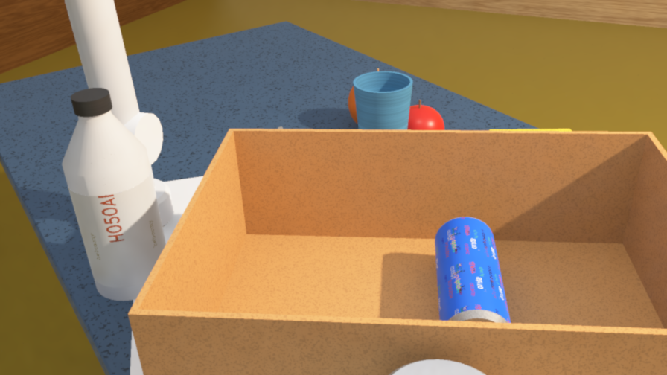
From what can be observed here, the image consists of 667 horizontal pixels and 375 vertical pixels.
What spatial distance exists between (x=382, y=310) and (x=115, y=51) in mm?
335

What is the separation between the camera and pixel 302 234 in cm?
66.0

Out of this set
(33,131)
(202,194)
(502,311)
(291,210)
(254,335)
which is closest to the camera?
(254,335)

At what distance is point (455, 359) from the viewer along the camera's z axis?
0.382 meters

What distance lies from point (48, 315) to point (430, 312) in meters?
1.211

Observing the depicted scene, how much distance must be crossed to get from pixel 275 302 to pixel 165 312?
0.192m

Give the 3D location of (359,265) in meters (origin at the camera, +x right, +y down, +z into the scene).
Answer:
(0.025, 0.073, 0.615)

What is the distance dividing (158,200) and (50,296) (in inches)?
40.93

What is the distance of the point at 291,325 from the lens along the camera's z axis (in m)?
0.381

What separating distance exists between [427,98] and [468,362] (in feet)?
2.068

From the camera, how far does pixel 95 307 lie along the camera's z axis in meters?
0.581

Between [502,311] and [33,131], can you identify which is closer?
[502,311]

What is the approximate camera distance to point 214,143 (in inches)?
33.83

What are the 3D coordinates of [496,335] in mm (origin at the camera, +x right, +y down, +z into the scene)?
(92, 84, 370)

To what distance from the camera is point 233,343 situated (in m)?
0.393

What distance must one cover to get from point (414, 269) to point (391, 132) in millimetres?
129

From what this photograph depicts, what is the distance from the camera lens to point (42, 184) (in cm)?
78.2

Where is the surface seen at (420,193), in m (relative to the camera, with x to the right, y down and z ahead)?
(0.084, 0.005, 0.622)

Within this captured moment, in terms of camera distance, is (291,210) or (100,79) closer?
(100,79)

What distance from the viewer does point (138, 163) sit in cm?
54.0

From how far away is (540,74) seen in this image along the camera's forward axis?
2688mm

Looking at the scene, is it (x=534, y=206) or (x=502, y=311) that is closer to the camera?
(x=502, y=311)

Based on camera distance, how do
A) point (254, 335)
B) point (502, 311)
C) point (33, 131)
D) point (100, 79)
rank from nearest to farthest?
point (254, 335), point (502, 311), point (100, 79), point (33, 131)
